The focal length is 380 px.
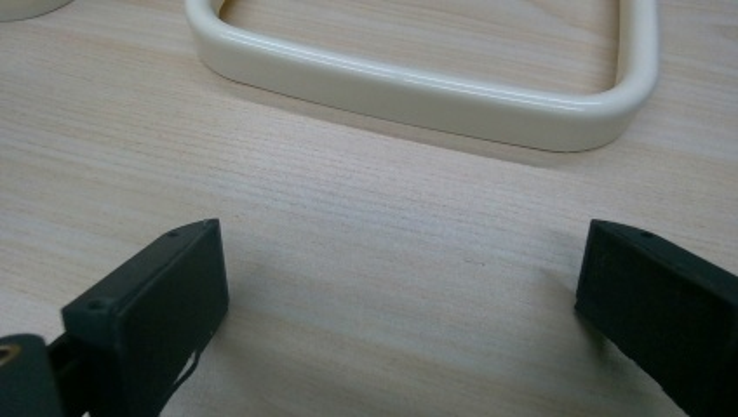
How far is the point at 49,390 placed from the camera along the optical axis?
0.046 m

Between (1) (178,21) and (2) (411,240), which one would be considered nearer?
(2) (411,240)

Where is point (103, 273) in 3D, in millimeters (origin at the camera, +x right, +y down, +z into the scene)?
(-71, 18, 101)

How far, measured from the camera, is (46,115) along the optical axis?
0.415ft

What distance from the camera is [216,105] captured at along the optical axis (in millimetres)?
129

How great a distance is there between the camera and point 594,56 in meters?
0.140

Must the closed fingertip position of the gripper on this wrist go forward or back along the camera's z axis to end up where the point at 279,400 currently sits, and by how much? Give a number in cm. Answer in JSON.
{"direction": "back", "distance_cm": 2.5}

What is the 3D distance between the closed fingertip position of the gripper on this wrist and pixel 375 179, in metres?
0.017

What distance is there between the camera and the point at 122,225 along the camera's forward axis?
10.8cm

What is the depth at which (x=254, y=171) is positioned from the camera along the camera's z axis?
11.6 cm

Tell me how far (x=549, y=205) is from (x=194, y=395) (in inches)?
4.19

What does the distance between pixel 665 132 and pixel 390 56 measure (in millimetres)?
96

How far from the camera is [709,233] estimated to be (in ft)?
0.350

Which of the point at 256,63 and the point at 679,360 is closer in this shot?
the point at 679,360

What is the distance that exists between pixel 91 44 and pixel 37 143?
0.047 metres

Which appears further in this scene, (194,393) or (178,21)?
(178,21)

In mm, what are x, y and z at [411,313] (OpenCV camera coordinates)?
(11, 27, 97)

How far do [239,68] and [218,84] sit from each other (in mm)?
12

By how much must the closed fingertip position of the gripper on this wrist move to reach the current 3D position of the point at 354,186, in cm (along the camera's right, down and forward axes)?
(-1.3, -1.3, 0.1)

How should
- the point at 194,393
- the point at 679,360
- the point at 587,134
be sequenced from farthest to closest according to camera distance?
the point at 587,134
the point at 194,393
the point at 679,360

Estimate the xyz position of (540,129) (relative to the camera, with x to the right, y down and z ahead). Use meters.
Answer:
(0.051, -0.024, 0.113)

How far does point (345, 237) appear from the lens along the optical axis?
0.106m

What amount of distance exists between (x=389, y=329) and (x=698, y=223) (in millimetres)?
95

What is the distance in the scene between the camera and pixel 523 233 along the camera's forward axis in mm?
107

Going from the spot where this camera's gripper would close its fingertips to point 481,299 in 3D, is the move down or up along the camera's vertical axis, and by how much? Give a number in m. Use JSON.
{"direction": "down", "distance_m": 0.017}

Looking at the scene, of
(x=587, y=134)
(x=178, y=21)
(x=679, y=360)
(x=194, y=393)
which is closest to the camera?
(x=679, y=360)

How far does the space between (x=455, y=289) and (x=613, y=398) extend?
0.043m
